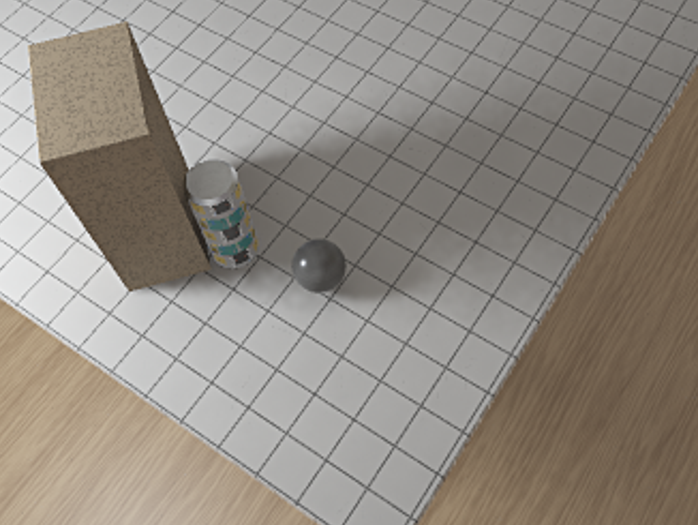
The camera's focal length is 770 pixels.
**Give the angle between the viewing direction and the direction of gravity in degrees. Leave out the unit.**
29

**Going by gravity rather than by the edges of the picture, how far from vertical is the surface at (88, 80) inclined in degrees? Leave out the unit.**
90

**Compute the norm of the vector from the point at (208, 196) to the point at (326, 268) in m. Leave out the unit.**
0.139

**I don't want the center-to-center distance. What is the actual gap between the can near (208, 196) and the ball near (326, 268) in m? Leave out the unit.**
0.048

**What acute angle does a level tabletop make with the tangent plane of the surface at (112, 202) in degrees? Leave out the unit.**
90

